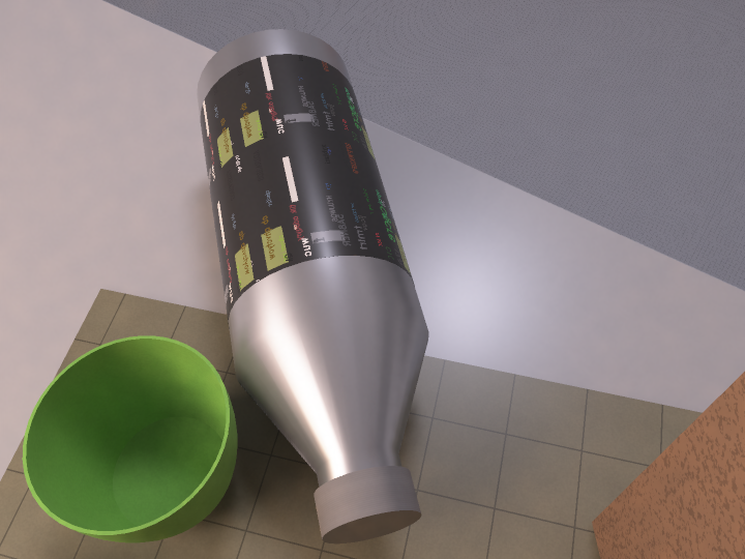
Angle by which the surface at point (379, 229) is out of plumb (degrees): 43°
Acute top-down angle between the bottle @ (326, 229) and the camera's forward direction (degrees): 9°
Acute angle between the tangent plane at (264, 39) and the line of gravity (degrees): 89°
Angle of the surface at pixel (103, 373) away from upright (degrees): 6°
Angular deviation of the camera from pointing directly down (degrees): 32°
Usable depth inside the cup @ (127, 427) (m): 0.05 meters
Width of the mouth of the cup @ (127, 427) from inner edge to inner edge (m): 0.06 meters
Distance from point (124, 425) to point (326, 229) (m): 0.10 meters
